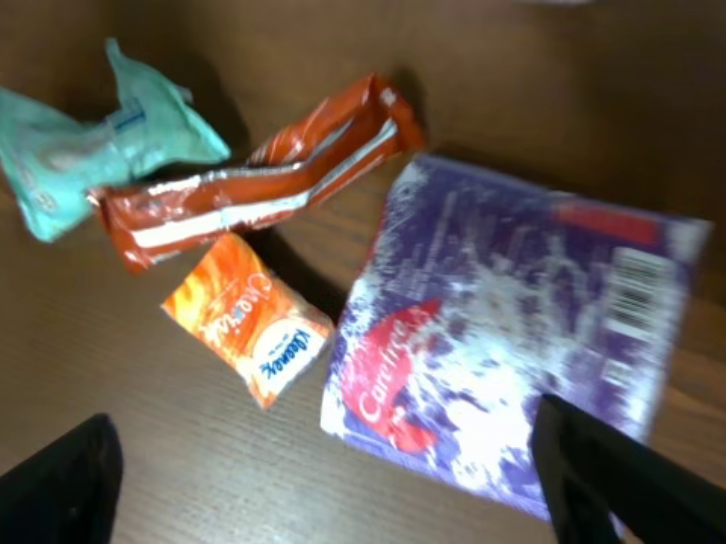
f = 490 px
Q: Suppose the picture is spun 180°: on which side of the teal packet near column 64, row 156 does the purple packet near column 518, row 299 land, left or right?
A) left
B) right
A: A
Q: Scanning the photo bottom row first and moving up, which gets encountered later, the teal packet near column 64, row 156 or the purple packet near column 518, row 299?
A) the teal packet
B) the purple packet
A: A
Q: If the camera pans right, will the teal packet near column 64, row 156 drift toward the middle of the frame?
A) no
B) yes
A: A
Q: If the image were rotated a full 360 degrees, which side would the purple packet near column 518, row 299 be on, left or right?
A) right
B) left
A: A
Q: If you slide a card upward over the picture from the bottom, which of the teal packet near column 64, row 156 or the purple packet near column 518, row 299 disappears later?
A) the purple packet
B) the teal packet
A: B
